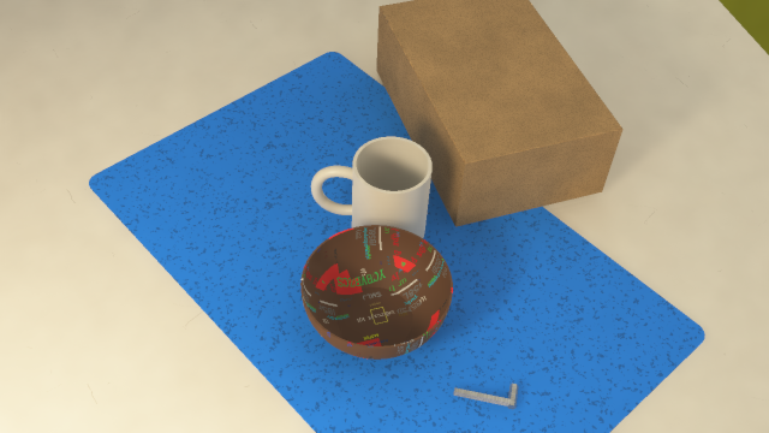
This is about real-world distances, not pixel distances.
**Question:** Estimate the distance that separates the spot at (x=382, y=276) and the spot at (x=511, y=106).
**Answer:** approximately 0.194 m

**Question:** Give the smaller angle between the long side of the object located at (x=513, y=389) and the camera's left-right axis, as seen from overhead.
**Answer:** approximately 12°

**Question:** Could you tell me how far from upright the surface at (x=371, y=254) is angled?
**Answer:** approximately 32°

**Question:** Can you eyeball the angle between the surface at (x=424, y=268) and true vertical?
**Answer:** approximately 27°

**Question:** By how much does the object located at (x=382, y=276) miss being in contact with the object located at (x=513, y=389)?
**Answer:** approximately 0.043 m

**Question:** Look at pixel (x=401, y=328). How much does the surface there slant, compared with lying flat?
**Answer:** approximately 1°

